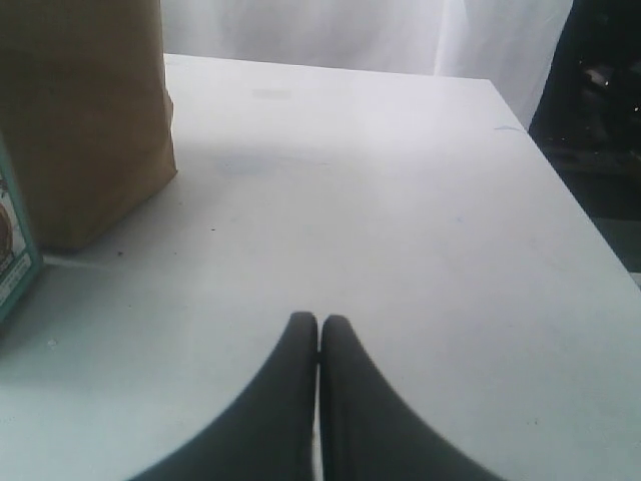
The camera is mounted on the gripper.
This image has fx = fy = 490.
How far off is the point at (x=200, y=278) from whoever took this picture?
34.7 centimeters
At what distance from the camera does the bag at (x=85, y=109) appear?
32.2 centimeters
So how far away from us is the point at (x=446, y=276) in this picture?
35.9 centimeters
